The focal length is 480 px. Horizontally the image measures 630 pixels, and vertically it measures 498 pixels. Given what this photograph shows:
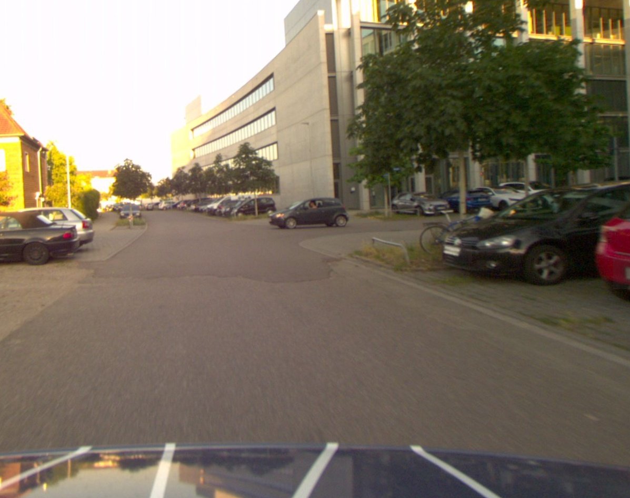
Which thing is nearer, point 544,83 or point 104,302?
point 104,302

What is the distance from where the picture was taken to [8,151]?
2504cm

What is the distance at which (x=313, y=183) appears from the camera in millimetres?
40163

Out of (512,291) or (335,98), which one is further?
(335,98)

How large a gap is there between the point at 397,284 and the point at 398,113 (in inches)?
180

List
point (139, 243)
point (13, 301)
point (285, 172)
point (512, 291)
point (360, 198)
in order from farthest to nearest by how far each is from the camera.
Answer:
point (285, 172) → point (360, 198) → point (139, 243) → point (512, 291) → point (13, 301)

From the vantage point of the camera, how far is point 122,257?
43.6 feet

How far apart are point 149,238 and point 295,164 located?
25978 millimetres

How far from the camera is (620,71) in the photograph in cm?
5940

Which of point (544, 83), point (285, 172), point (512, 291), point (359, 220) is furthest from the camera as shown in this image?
point (285, 172)

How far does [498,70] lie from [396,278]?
177 inches

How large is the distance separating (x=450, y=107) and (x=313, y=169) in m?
28.3

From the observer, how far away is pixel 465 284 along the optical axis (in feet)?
31.0

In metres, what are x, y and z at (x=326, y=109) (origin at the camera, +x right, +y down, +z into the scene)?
(0.53, -10.33, 36.73)

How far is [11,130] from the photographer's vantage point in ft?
82.8

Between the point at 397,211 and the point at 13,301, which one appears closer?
the point at 13,301

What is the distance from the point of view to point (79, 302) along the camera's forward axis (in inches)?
299

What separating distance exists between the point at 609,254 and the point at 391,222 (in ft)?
73.1

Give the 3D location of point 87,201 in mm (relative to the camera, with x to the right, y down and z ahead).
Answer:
(-17036, -3464, 33026)

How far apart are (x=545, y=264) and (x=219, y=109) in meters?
64.3

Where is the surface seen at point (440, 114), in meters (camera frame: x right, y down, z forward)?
(2.20, -2.59, 10.02)

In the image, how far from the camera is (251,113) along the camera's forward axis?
181 feet

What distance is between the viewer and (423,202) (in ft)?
103
